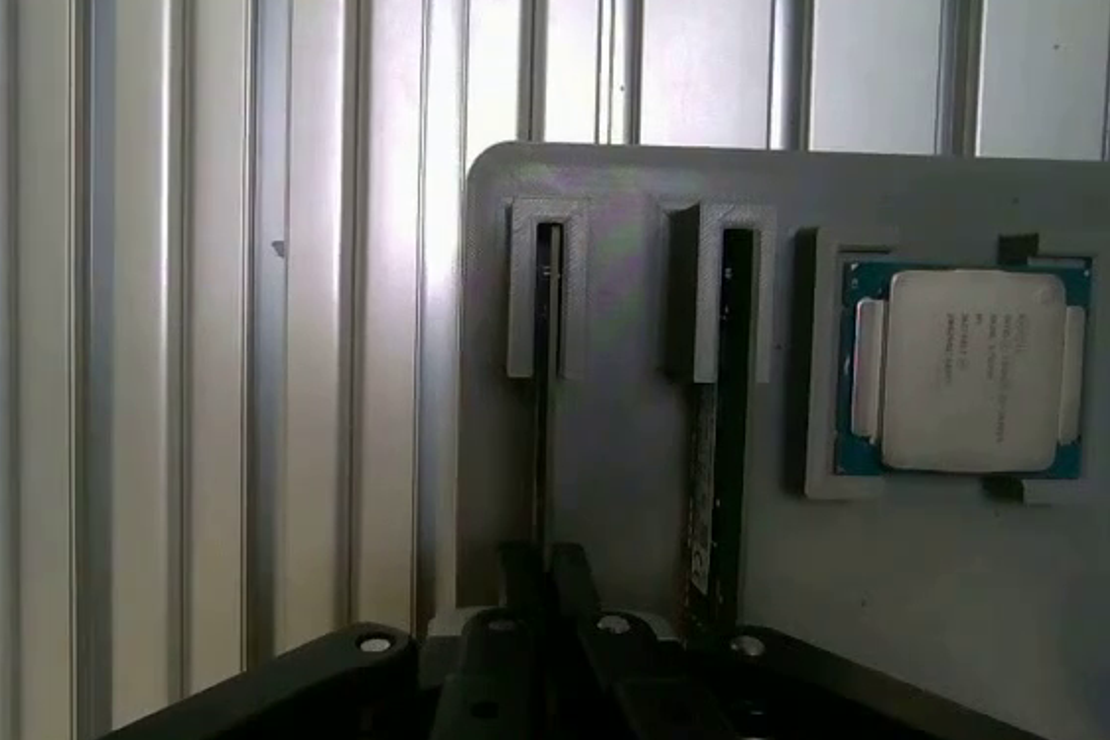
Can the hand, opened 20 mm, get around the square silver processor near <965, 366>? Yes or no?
no
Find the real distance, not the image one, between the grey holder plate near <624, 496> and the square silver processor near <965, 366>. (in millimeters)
76 mm
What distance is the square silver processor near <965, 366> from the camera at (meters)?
0.160 m
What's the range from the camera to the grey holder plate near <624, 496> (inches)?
6.8 in
